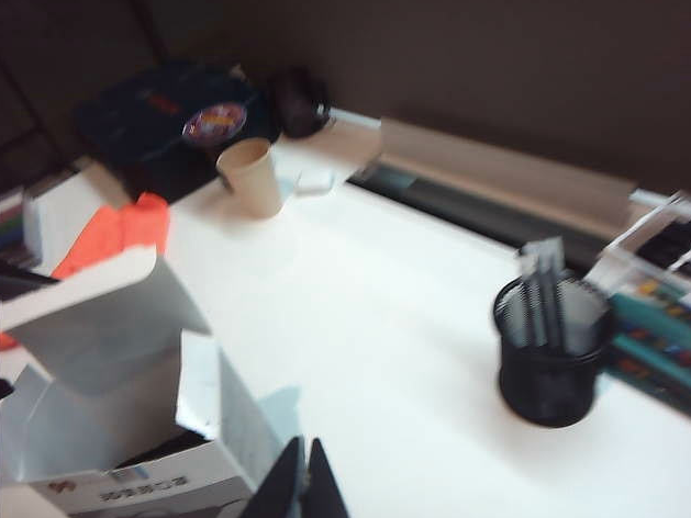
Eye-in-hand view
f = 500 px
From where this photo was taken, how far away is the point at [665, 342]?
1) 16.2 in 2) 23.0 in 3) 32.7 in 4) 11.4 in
1

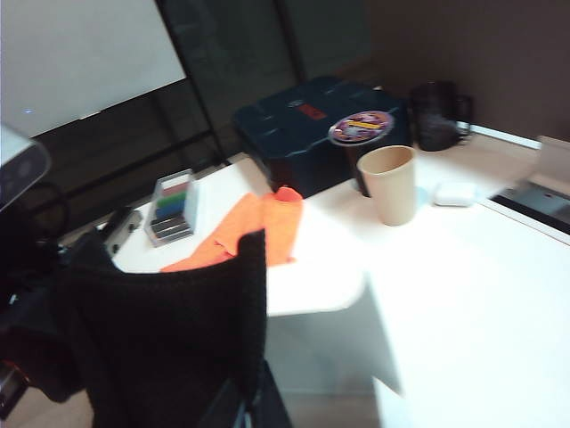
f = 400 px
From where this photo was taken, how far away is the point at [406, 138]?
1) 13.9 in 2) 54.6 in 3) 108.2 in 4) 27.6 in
4

